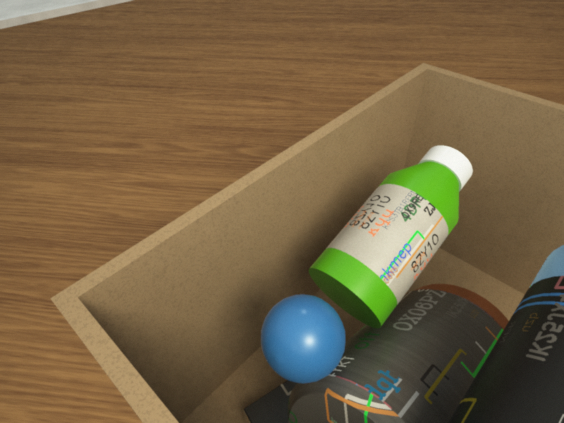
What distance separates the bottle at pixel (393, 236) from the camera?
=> 20.6 cm
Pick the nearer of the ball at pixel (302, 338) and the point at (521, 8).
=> The ball at pixel (302, 338)
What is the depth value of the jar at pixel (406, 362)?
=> 18.6 cm
